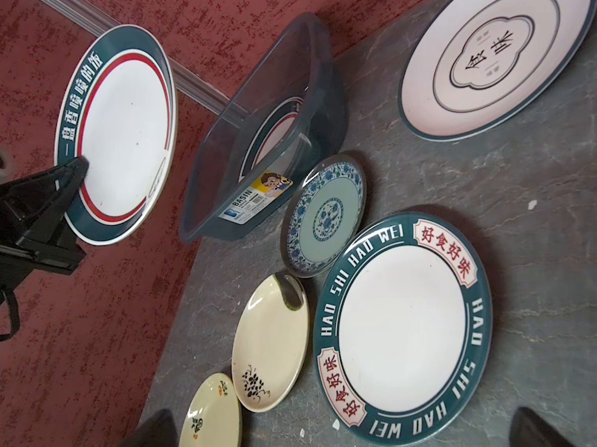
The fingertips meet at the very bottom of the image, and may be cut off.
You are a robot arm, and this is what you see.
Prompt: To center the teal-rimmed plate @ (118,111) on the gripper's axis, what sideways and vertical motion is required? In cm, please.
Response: Shift 19.9 cm left and 4.4 cm up.

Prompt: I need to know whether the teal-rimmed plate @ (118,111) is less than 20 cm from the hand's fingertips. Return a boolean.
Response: false

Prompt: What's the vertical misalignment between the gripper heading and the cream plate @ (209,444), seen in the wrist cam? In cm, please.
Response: Nudge it 33.6 cm down.

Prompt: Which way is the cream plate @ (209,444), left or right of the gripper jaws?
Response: Going by the photo, left.

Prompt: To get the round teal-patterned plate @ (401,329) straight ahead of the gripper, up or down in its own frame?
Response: Go down.

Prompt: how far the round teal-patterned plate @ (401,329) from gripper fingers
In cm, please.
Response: My estimate: 20.8 cm.

